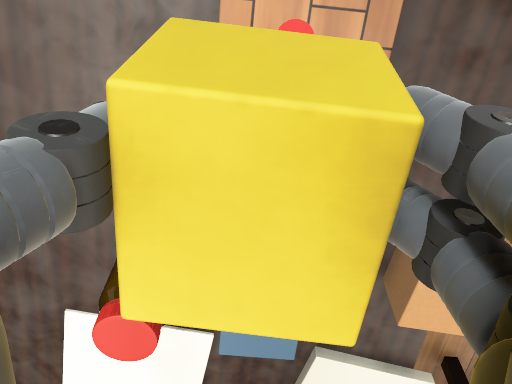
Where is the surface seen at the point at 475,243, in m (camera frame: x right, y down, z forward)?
(0.058, 0.014, 0.126)

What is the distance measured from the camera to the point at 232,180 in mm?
123

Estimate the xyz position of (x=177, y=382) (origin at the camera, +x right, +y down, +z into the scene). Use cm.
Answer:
(-11.4, 27.8, 69.8)

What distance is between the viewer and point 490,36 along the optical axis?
0.455 metres

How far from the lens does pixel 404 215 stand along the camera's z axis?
14.5 centimetres

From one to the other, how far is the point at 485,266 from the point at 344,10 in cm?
35.2

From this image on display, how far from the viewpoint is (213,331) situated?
65.4 centimetres

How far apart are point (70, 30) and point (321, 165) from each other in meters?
0.416

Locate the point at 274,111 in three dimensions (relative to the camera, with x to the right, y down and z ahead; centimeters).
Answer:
(0.4, -1.9, 11.2)

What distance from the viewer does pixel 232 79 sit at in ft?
0.393

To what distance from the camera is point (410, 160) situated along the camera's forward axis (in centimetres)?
11.7

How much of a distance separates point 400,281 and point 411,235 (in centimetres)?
43.2

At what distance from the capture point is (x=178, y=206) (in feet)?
0.421

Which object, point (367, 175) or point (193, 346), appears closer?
point (367, 175)

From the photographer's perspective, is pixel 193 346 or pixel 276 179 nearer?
pixel 276 179

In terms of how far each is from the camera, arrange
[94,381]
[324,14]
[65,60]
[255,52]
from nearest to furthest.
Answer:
1. [255,52]
2. [324,14]
3. [65,60]
4. [94,381]

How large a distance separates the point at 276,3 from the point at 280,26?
0.78 inches

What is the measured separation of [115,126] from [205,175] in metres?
0.025

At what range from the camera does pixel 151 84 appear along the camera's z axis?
11.2 centimetres

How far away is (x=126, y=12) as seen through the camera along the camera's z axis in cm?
44.8

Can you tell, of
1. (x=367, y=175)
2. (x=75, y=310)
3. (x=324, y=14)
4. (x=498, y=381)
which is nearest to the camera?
(x=498, y=381)

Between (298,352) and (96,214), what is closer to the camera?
(96,214)

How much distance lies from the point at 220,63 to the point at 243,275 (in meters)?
0.060
